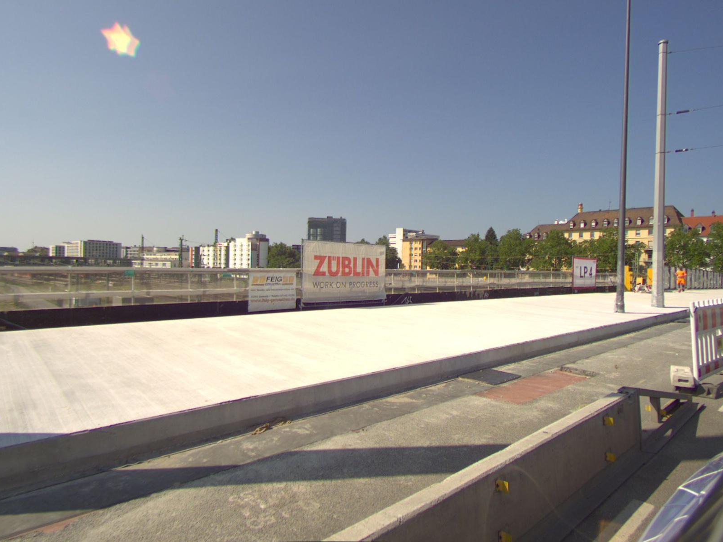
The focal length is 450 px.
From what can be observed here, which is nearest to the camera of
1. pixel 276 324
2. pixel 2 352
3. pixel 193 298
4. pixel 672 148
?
pixel 2 352

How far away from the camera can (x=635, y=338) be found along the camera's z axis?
35.4 ft

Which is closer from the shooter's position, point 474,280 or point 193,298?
point 193,298

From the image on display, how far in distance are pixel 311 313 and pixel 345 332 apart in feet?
8.53

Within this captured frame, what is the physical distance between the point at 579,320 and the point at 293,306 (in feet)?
24.1

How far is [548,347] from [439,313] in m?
3.52

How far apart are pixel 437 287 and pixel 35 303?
12399 mm

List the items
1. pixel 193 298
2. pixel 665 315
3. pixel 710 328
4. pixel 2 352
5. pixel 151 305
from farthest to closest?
pixel 665 315 > pixel 193 298 > pixel 151 305 > pixel 710 328 > pixel 2 352

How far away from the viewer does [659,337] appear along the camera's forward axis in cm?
1036

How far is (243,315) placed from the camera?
10116 millimetres

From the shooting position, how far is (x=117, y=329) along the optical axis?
25.3 ft

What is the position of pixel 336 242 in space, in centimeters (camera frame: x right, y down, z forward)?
(-75, -81, 1320)

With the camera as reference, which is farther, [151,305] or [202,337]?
[151,305]

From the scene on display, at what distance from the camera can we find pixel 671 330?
12431 mm

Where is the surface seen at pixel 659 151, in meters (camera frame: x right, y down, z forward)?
(11.01, -4.26, 17.35)

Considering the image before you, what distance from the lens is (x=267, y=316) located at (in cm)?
1022

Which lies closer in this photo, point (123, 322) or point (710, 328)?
point (710, 328)

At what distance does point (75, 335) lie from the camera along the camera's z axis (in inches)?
278

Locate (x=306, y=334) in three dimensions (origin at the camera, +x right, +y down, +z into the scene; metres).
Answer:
(-1.00, 1.10, 8.04)

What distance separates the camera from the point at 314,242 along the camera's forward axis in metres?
12.6

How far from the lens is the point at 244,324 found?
8875 millimetres

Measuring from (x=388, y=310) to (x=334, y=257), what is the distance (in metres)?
2.28

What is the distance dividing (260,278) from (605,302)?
1316cm
